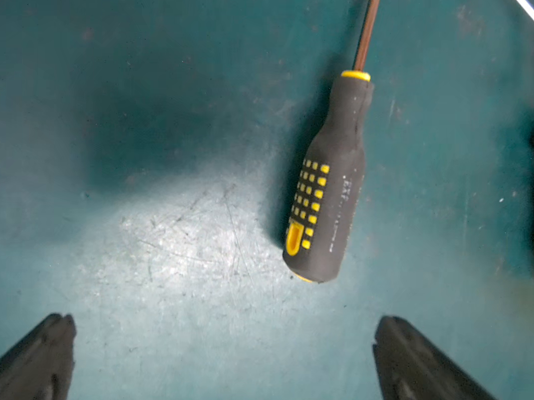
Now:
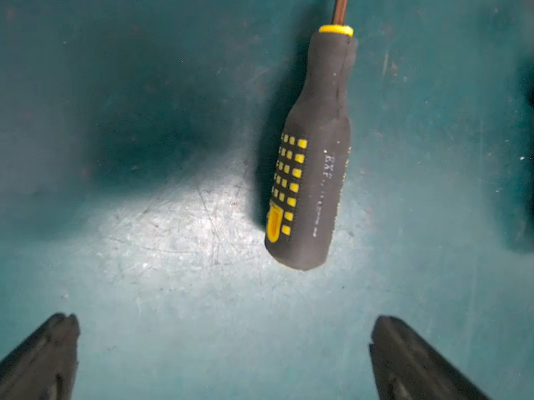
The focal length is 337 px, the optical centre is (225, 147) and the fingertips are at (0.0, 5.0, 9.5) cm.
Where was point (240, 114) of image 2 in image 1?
[269, 139]
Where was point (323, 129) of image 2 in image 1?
[343, 158]
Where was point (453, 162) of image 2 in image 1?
[444, 198]
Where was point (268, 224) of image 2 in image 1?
[288, 238]
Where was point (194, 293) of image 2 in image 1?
[213, 300]
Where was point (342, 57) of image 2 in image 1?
[362, 99]
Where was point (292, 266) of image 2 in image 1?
[309, 277]
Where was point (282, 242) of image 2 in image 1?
[301, 254]
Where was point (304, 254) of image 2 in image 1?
[321, 266]
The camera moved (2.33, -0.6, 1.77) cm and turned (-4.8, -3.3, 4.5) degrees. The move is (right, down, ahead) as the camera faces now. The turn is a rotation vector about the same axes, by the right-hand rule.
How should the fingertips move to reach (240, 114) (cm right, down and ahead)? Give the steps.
Match in image 1: (269, 139)
Lens distortion: small
Without the rotation = (269, 139) rotated by (4.8, 3.3, -4.5) degrees = (287, 106)
Disparity in x = 287 - 240 = 47 px
Pixels from centre = 287 - 225 = 62 px
Depth = (focal length * move right - pixels from centre * move ahead) / disparity = (337 * 2.33 - 62 * 1.77) / 47 = (785.21 - 109.74) / 47 = 675.47 / 47 = 14.4 cm
Right of the camera = (x - centre x) * depth / focal length = (240 - 225) * 14.4 / 337 = 0.6 cm
Down from the camera = (y - centre y) * depth / focal length = (114 - 147) * 14.4 / 337 = -1.4 cm
From the fingertips = (right, down, depth) - fingertips = (0.6, -1.4, 14.4) - (0.0, 5.0, 9.5) = (0.6, -6.4, 4.9) cm
Between the fingers? no
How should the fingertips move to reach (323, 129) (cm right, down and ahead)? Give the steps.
Match in image 1: (343, 158)
Lens distortion: small
Without the rotation = (343, 158) rotated by (4.8, 3.3, -4.5) degrees = (365, 119)
Disparity in x = 365 - 323 = 42 px
Pixels from centre = 365 - 225 = 140 px
Depth = (focal length * move right - pixels from centre * move ahead) / disparity = (337 * 2.33 - 140 * 1.77) / 42 = (785.21 - 247.8) / 42 = 537.41 / 42 = 12.8 cm
Right of the camera = (x - centre x) * depth / focal length = (323 - 225) * 12.8 / 337 = 3.7 cm
Down from the camera = (y - centre y) * depth / focal length = (129 - 147) * 12.8 / 337 = -0.7 cm
From the fingertips = (right, down, depth) - fingertips = (3.7, -0.7, 12.8) - (0.0, 5.0, 9.5) = (3.7, -5.7, 3.3) cm
Between the fingers? no
